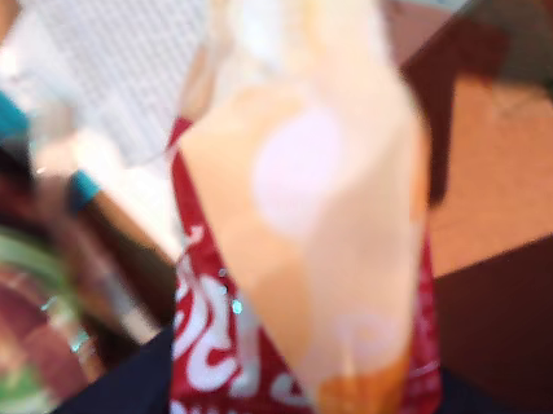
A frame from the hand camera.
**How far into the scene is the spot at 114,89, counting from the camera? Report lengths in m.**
Approximately 0.150m.

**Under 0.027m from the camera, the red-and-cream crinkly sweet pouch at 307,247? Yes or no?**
no

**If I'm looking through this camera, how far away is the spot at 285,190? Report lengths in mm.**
Estimated at 65mm.

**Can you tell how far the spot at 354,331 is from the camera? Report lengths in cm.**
Somewhere near 6.3cm.

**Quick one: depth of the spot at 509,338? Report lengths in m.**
The depth is 0.145m.

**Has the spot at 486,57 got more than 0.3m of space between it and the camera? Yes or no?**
no

